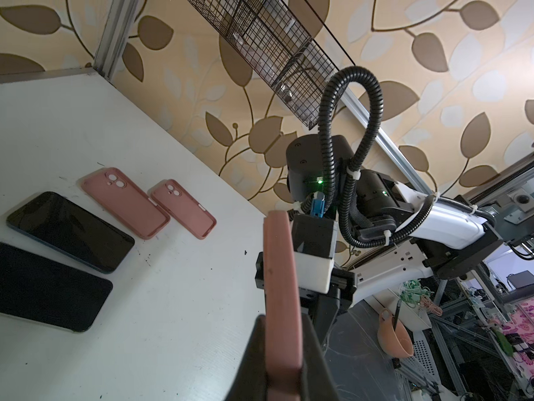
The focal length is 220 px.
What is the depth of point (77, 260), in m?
0.34
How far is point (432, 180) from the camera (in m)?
0.68
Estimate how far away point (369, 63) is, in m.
0.55
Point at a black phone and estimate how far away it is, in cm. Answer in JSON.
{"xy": [49, 219], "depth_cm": 33.6}
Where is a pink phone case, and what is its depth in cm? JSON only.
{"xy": [109, 187], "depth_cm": 43.1}
